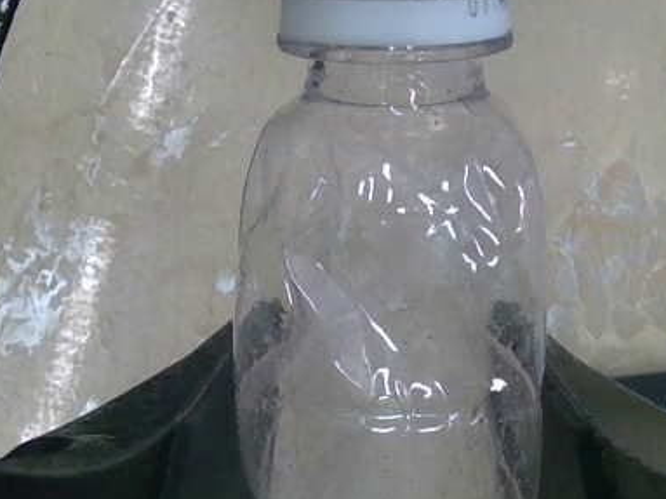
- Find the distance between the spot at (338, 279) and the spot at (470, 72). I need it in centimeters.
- ~3.2 cm
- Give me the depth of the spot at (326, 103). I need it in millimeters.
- Around 90 mm.
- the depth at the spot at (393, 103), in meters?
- It's roughly 0.086 m from the lens.
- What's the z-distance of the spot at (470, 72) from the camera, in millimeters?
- Roughly 87 mm.
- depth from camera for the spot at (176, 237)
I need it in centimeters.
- 27.6 cm, roughly.
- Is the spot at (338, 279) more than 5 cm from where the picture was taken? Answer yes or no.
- yes
